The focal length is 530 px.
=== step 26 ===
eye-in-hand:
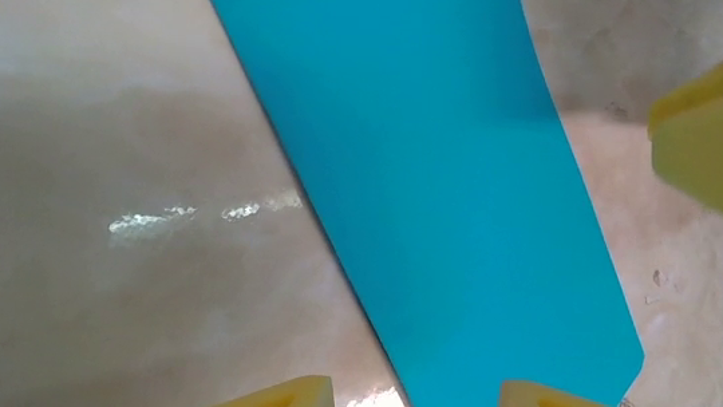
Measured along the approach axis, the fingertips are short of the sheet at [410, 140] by 6.6 cm.
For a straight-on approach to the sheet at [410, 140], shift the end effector 0.2 cm left and 2.6 cm up.
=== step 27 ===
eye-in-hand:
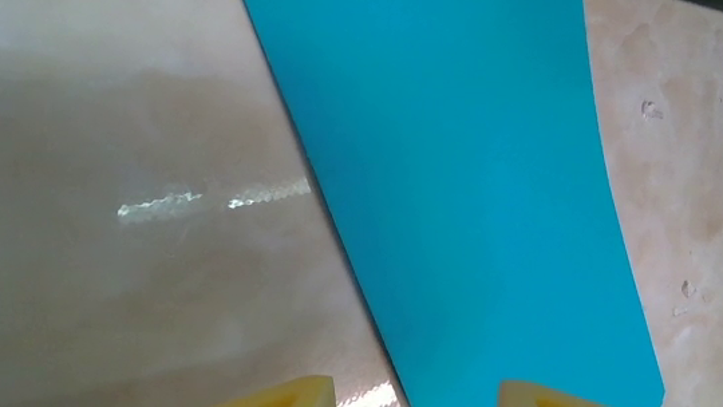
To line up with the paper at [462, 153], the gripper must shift right.
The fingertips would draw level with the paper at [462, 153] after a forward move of 5.9 cm.
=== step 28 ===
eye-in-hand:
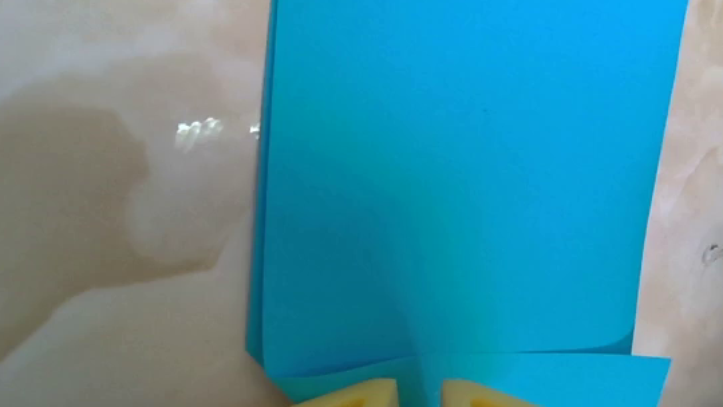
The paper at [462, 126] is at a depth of 9.5 cm.
